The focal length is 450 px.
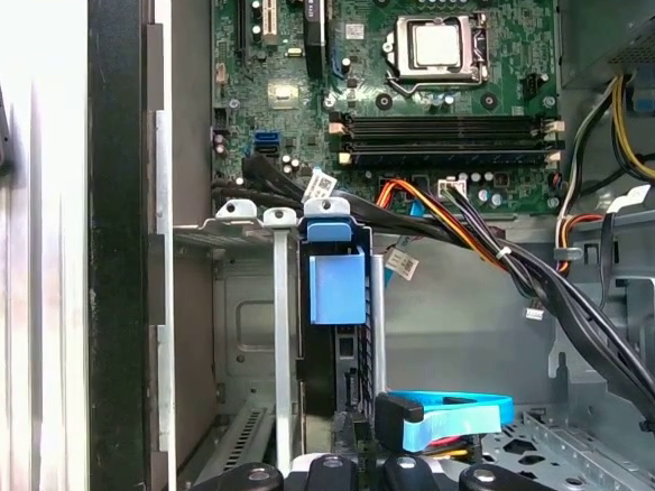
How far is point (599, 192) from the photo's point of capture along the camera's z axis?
1.046ft

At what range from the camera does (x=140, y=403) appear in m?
0.147

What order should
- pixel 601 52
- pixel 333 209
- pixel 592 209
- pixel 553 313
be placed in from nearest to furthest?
pixel 333 209 → pixel 553 313 → pixel 601 52 → pixel 592 209

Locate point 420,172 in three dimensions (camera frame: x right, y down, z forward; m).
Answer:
(0.063, -0.050, 0.303)

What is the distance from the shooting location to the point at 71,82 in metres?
0.330

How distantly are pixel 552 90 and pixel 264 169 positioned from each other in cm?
21.6

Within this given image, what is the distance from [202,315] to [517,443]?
0.217m

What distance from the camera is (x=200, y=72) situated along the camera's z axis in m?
0.282

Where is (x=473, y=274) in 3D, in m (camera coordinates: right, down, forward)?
(0.108, 0.021, 0.325)

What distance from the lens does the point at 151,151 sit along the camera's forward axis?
0.156 m

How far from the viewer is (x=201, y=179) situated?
0.272 metres

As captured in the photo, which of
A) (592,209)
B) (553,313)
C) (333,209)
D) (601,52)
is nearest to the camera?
(333,209)

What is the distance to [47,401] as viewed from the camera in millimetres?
318

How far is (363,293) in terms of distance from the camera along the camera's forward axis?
16.7 cm

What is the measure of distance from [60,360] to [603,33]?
429 mm

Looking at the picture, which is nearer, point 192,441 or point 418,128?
point 192,441

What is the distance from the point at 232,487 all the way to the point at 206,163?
0.747 feet

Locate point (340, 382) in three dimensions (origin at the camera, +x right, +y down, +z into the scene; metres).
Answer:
(0.005, 0.053, 0.170)

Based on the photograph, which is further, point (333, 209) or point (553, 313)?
point (553, 313)

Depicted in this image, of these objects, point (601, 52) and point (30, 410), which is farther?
point (30, 410)

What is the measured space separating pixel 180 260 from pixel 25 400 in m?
0.192

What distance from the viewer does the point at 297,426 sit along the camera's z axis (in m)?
0.171

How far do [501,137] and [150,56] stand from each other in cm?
23.6
